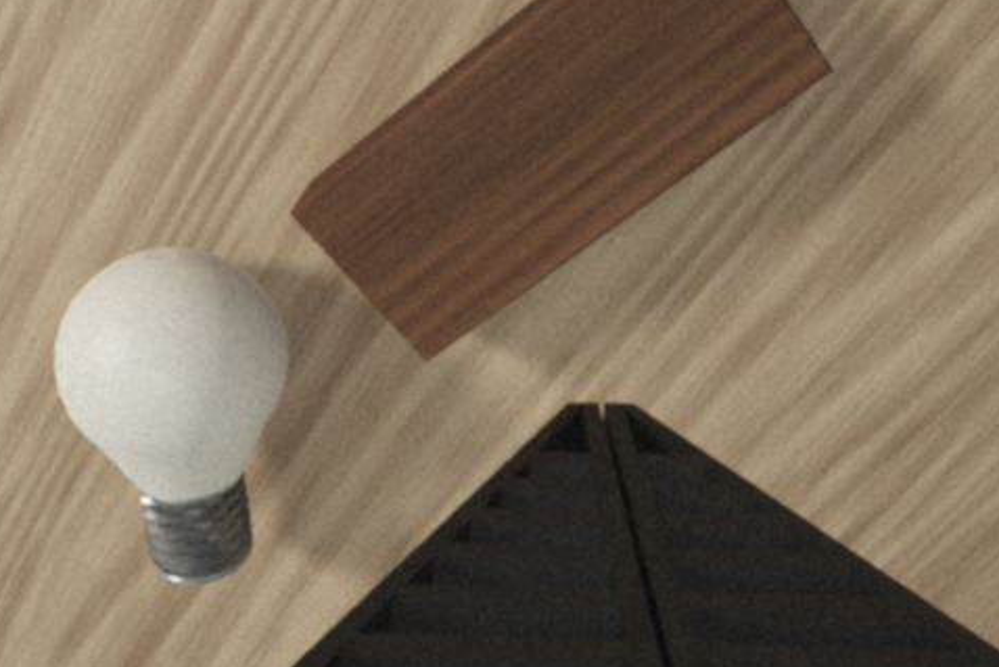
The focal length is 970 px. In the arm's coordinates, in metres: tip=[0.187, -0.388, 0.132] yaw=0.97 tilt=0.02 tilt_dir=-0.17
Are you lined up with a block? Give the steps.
Block: pixel (565, 120)
Where the gripper would land: (556, 175)
Offset right in the picture ≈ 0.002 m
Offset up in the picture ≈ 0.012 m
Picture right, in the arm's axes = (cos(yaw), sin(yaw)) = (cos(0.97), sin(0.97)) = (0.565, 0.825)
Picture up, in the arm's axes = (-sin(yaw), cos(yaw)) = (-0.825, 0.565)
Move = offset right · picture right + offset up · picture up = 0.002 · (0.565, 0.825) + 0.012 · (-0.825, 0.565) = (-0.009, 0.008) m
New position = tip + move = (0.187, -0.388) + (-0.009, 0.008) = (0.178, -0.380) m
Distance to move = √((-0.009)² + 0.008²) = 0.012 m
Lined up (within 0.02 m)? 0.012 < 0.02, so yes
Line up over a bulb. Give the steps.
Bulb: pixel (176, 396)
Where the gripper would land: (556, 175)
Offset right in the picture ≈ -0.080 m
Offset up in the picture ≈ -0.043 m
Picture right, in the arm's axes = (cos(yaw), sin(yaw)) = (cos(0.97), sin(0.97)) = (0.565, 0.825)
Picture up, in the arm's axes = (-sin(yaw), cos(yaw)) = (-0.825, 0.565)
Move = offset right · picture right + offset up · picture up = -0.080 · (0.565, 0.825) + (-0.043) · (-0.825, 0.565) = (-0.010, -0.090) m
New position = tip + move = (0.187, -0.388) + (-0.010, -0.090) = (0.177, -0.478) m
Distance to move = √((-0.010)² + (-0.090)²) = 0.091 m
Lined up already (within 0.02 m)? 0.091 ≥ 0.02, so no
